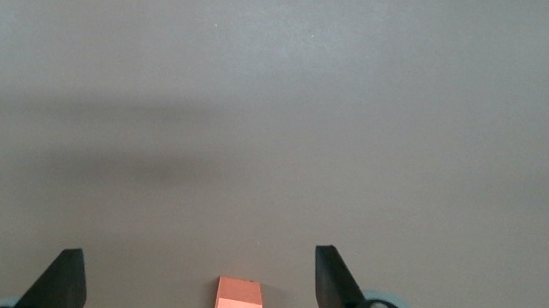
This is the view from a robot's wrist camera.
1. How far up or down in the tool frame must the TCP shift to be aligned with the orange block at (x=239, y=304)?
255 millimetres down
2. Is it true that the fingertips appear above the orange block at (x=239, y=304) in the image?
yes
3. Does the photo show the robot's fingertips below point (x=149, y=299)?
no
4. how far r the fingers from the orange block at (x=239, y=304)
435 millimetres
